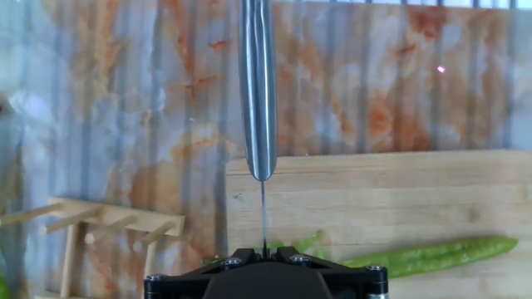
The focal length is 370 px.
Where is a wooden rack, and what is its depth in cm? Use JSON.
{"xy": [117, 218], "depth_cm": 42.8}
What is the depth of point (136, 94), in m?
0.45
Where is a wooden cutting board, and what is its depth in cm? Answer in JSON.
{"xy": [388, 202], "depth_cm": 41.1}
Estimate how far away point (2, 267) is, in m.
0.44
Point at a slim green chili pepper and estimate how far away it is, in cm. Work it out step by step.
Pixel: (407, 262)
Edges: (428, 246), (432, 270)
Apparent size = √((432 − 428)² + (270 − 246)²) = 24 px
Physical size ≈ 2.5 cm
Depth = focal length × physical size ÷ apparent size = 370 × 2.5 ÷ 24 = 38.5 cm
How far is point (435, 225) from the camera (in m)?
0.41
